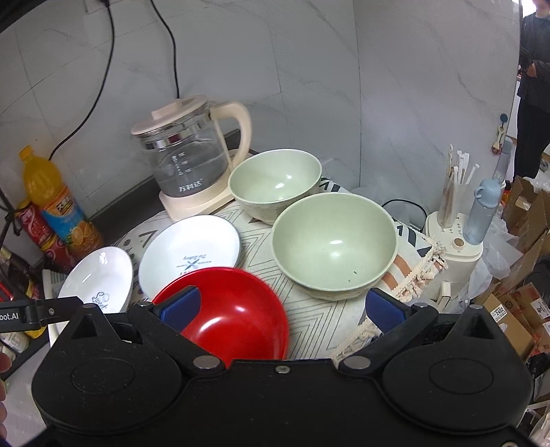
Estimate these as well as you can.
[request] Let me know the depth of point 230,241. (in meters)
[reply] 0.387 metres.
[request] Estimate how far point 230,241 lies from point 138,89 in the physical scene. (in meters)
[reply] 0.386 metres.
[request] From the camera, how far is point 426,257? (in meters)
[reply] 0.340 metres.
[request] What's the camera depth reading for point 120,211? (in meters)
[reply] 0.500 metres.
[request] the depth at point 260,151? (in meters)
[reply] 0.724 metres.
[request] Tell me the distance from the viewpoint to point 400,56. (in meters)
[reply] 0.646 metres.
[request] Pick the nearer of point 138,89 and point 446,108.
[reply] Point 138,89.
